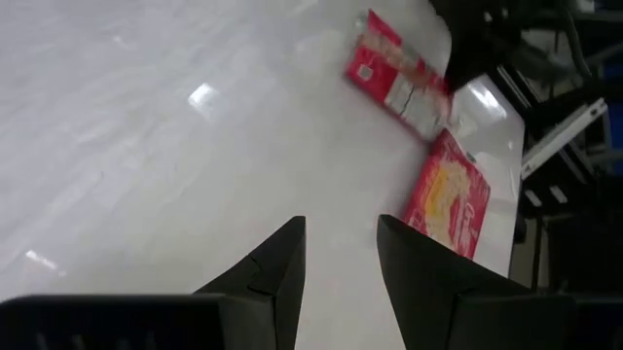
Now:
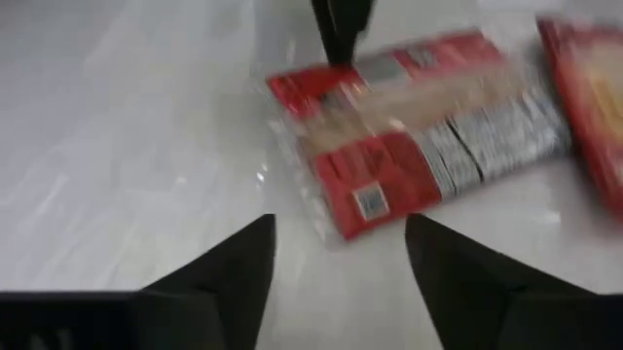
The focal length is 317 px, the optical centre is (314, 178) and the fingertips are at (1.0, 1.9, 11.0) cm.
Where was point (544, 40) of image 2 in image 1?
[437, 139]
